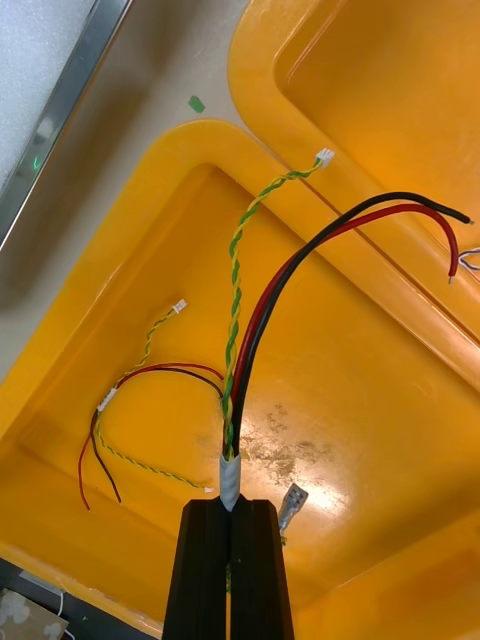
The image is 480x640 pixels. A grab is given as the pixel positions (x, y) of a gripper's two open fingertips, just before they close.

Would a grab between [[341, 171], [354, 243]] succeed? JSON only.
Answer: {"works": true}

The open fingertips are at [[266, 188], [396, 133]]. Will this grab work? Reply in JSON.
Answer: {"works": false, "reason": "slips"}

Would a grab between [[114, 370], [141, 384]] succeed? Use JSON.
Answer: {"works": false, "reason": "misses"}

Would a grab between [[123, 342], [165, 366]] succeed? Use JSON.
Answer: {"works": true}

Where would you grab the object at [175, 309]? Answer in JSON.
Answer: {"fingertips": [[133, 329], [168, 349]]}

